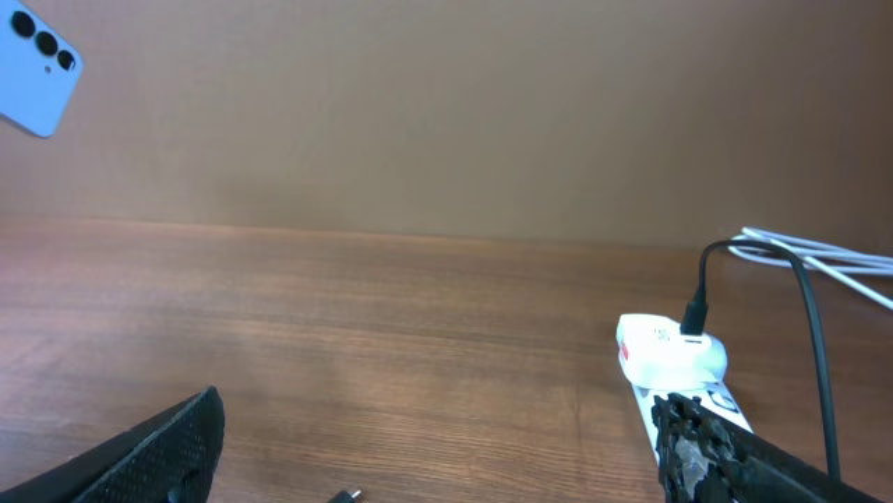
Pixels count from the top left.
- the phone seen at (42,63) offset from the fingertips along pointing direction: 9.4 inches
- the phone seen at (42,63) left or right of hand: left
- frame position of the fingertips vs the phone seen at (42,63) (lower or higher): lower
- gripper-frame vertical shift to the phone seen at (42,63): 2.4 inches up
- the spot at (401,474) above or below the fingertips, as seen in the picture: below
